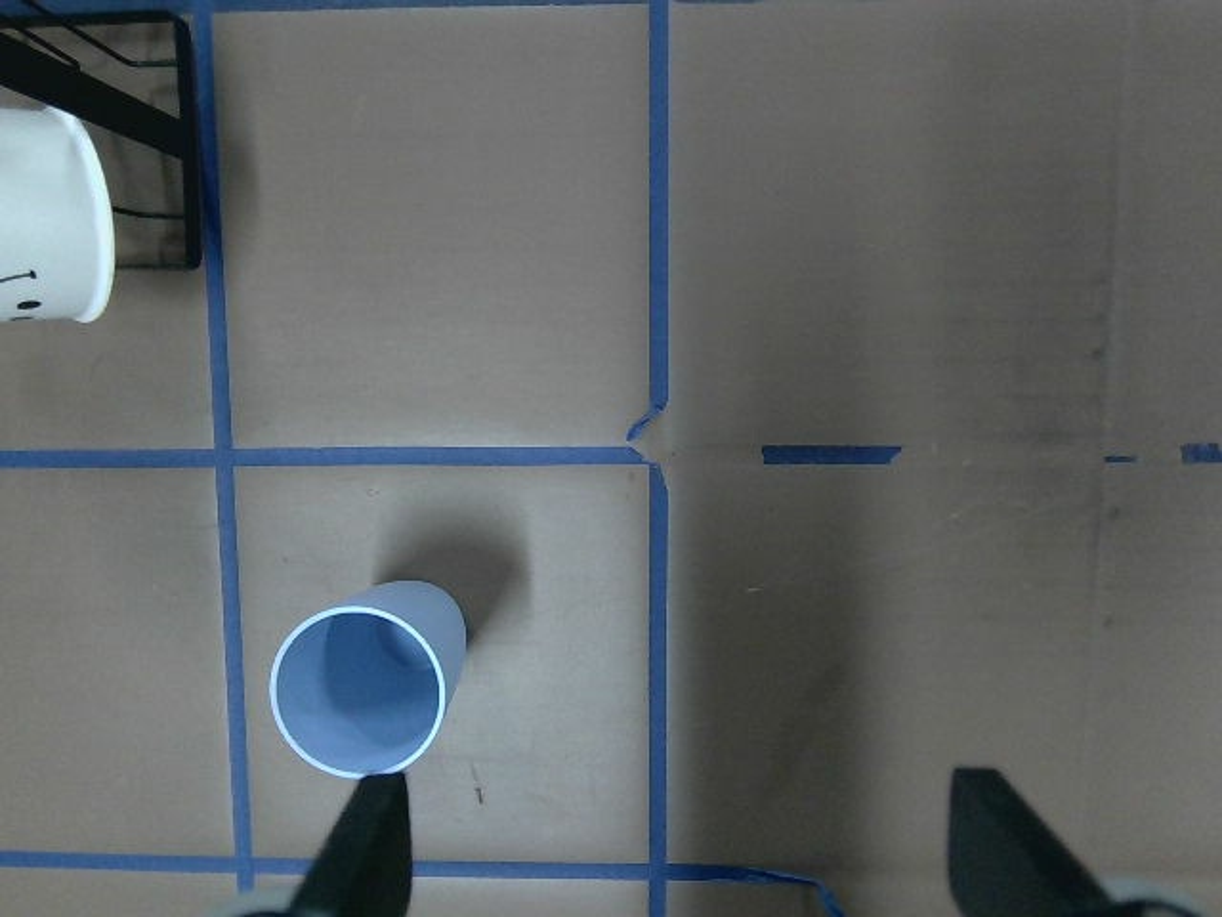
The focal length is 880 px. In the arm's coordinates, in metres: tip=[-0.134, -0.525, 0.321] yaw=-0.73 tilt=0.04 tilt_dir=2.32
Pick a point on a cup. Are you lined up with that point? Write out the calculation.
Cup: pixel (367, 669)
Where the gripper would land: (662, 506)
Offset right in the image: about -0.160 m
Offset up in the image: about -0.084 m
Image right, in the arm's axes = (cos(yaw), sin(yaw)) = (cos(-0.73), sin(-0.73)) = (0.745, -0.667)
Image up, in the arm's axes = (-sin(yaw), cos(yaw)) = (0.667, 0.745)
Move = offset right * image right + offset up * image up = -0.160 * (0.745, -0.667) + (-0.084) * (0.667, 0.745) = (-0.175, 0.044) m
Goal = tip + move = (-0.134, -0.525) + (-0.175, 0.044) = (-0.309, -0.481) m
Length of the move = sqrt((-0.175)^2 + 0.044^2) = 0.180 m
Lined up (within 0.02 m)? 0.180 >= 0.02, so no
